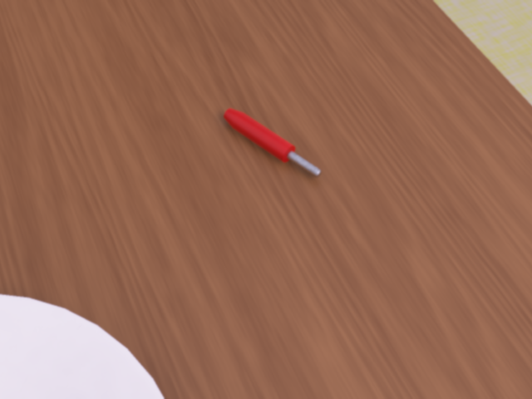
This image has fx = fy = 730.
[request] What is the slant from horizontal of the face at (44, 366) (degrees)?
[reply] 29
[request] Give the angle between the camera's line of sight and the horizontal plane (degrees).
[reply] 54
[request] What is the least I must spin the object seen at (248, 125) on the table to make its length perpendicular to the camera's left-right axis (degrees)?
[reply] 47
